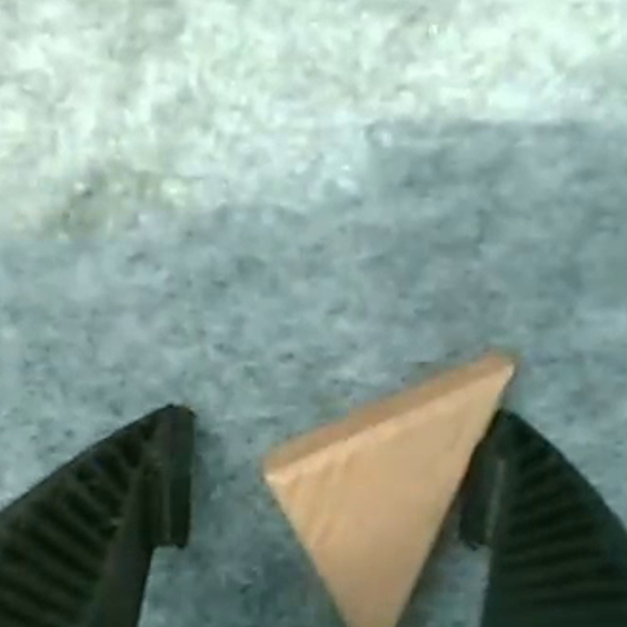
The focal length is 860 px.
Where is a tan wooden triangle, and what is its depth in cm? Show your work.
Position in the image: (364, 485)
Endpoints: (290, 441), (447, 514)
Span in the image = √((447 - 290)² + (514 - 441)²) = 173 px
Real span ≈ 2.1 cm
Depth = focal length · real span / span in the image = 860 · 2.1 / 173 = 10.4 cm
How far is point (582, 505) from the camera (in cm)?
9.7
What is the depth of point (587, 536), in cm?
9.3
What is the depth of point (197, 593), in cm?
12.3
